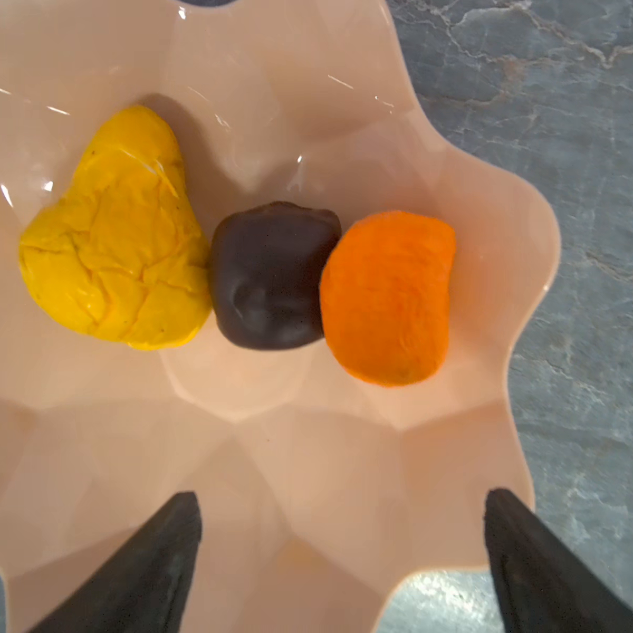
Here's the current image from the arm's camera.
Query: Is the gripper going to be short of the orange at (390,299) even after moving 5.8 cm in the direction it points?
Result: No.
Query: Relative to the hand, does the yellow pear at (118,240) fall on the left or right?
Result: Should be left.
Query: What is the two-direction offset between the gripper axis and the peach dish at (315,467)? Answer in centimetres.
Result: The gripper should go 0.8 cm left and 5.2 cm down.
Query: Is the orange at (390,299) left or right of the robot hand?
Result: For the orange at (390,299), it's right.
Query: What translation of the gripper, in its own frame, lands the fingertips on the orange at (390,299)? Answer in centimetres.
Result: The hand-frame displacement from the fingertips to the orange at (390,299) is 1.8 cm right, 4.2 cm up and 3.6 cm forward.
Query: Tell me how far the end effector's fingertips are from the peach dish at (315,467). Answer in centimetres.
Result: About 7.9 cm.
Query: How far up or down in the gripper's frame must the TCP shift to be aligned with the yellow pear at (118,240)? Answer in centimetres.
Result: Shift 5.4 cm up.
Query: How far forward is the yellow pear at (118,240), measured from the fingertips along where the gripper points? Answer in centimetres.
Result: Approximately 5.5 cm.
